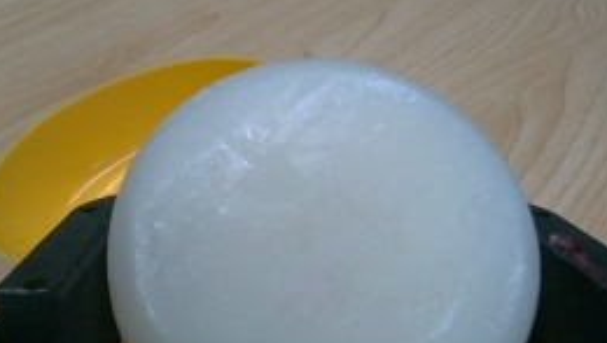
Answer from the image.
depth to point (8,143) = 0.236m
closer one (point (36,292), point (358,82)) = point (36,292)
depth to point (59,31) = 0.285m
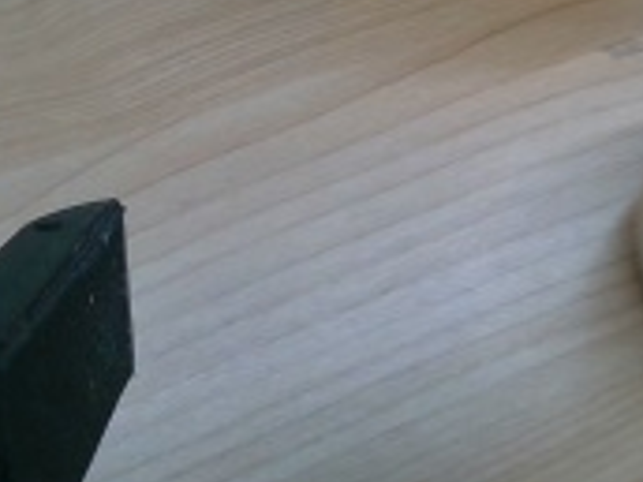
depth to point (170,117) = 0.173m
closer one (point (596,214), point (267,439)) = point (267,439)
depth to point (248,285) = 0.153m
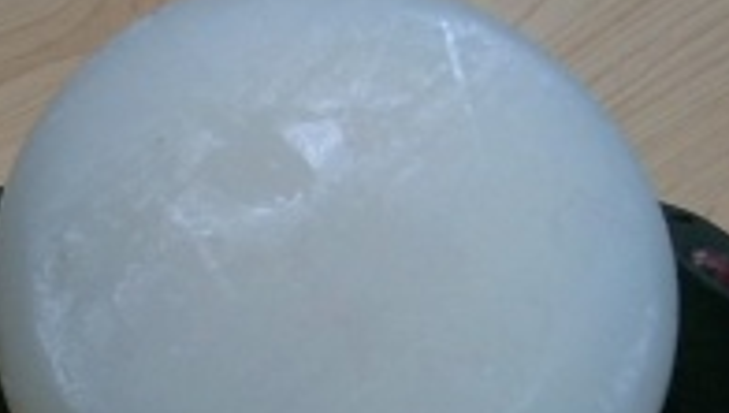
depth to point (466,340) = 0.072m
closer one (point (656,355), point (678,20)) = point (656,355)
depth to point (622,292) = 0.077m
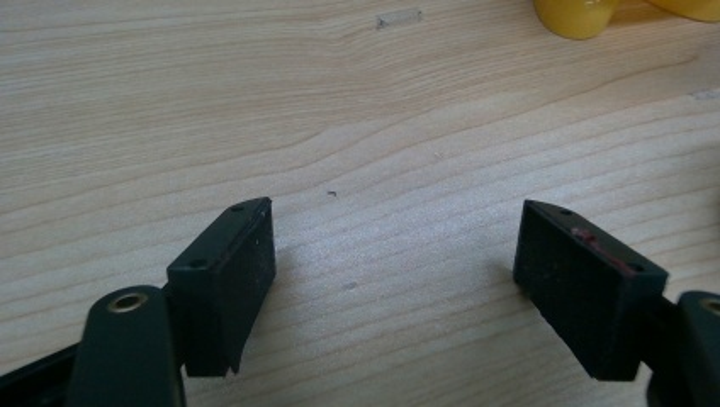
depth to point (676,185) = 0.119m
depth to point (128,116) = 0.133m
